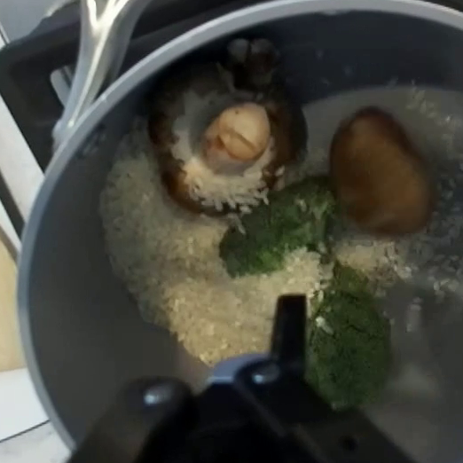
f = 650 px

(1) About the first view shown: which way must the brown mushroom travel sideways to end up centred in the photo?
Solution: left
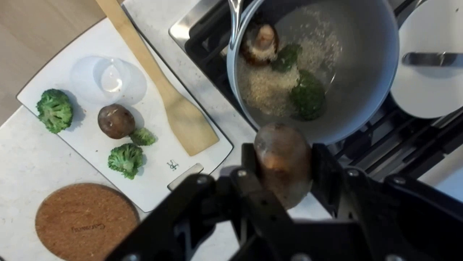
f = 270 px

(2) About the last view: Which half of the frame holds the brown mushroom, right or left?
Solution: left
